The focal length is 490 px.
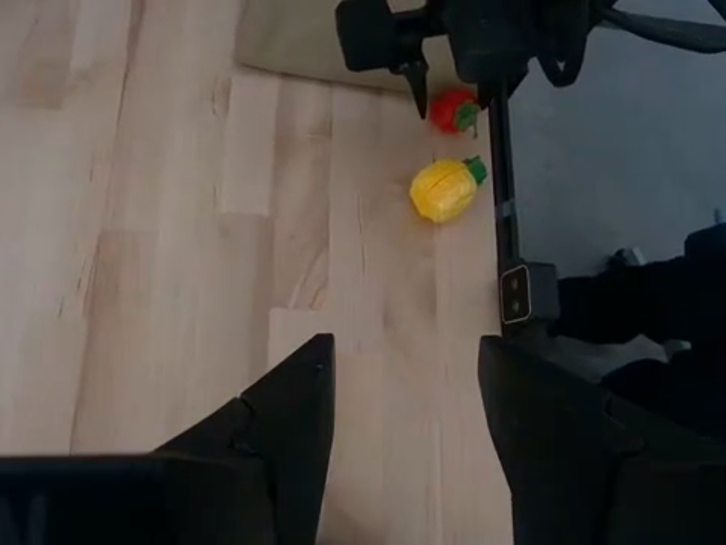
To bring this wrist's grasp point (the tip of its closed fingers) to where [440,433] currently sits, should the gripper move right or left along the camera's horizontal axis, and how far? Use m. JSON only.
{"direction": "right", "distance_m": 0.052}

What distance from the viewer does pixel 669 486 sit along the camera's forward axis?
5.0cm

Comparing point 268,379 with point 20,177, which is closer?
point 268,379

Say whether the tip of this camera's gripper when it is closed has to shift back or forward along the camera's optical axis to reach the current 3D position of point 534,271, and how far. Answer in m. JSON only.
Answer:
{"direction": "forward", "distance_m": 0.270}

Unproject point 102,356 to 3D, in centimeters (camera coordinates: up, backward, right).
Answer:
(-6.4, -37.0, -19.9)

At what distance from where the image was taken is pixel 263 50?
1.474 ft

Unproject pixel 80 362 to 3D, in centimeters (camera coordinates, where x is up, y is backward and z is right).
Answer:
(-6.8, -36.8, -21.4)

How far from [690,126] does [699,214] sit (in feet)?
0.966

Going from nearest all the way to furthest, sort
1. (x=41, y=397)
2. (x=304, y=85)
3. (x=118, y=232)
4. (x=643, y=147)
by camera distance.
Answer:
(x=41, y=397) → (x=118, y=232) → (x=304, y=85) → (x=643, y=147)

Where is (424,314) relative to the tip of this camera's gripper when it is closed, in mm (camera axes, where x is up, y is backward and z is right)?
(-15, -304, 41)

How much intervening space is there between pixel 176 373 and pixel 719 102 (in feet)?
6.084

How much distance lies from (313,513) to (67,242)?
1.266 feet

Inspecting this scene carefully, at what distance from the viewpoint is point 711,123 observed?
1533 millimetres

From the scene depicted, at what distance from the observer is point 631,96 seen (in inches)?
59.57

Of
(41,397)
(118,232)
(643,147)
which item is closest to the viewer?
(41,397)

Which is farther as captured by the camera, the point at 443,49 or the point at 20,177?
the point at 443,49

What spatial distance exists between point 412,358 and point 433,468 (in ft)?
0.287

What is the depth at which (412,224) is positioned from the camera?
43.2 cm

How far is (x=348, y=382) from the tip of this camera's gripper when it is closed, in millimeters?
291

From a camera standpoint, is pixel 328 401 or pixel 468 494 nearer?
pixel 328 401

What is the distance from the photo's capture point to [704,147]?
1.504m

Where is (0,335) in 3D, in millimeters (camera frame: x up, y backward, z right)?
(-47, -364, -273)

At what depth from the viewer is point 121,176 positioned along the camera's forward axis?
0.407m

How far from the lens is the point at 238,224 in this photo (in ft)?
1.346

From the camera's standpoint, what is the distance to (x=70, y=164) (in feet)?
1.325

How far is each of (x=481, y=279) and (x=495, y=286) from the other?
14 millimetres

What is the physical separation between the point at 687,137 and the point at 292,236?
157.2 centimetres
